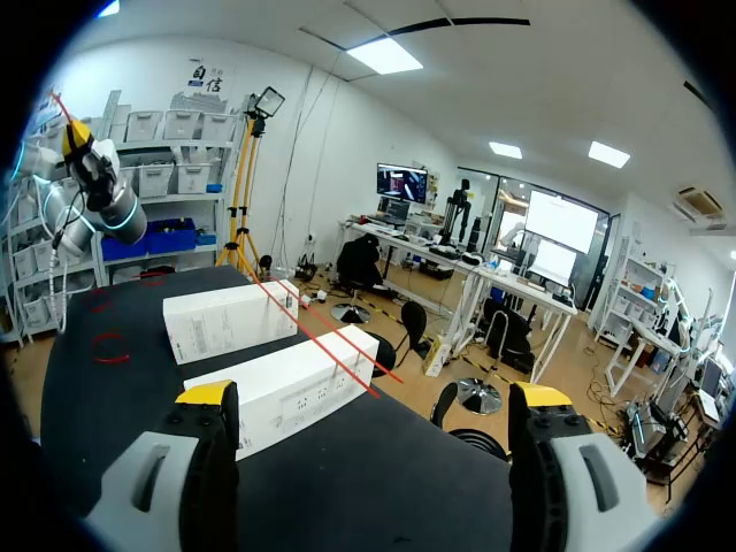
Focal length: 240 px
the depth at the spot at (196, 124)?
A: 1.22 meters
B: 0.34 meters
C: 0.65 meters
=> A
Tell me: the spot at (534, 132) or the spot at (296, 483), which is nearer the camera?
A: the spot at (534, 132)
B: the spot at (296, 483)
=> B
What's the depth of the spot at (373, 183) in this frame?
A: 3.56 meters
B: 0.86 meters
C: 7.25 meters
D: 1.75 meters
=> A
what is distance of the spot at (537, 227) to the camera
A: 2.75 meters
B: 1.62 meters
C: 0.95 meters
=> B
